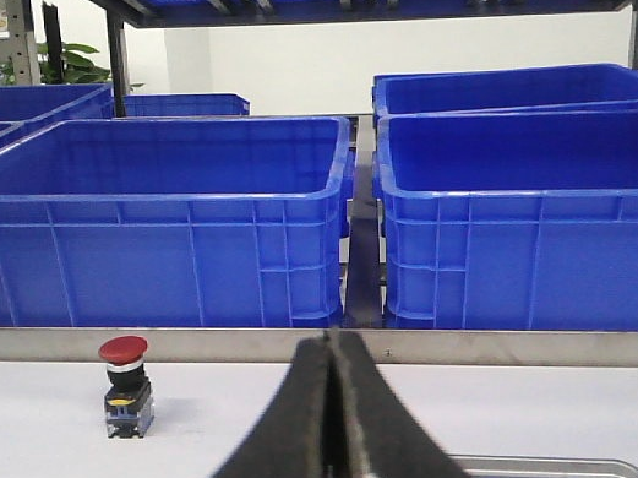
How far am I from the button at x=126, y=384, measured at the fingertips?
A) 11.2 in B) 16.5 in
B
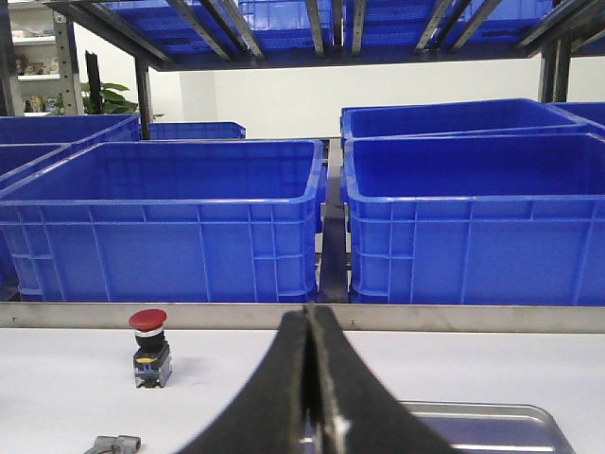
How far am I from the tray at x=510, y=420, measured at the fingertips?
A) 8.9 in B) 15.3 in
B
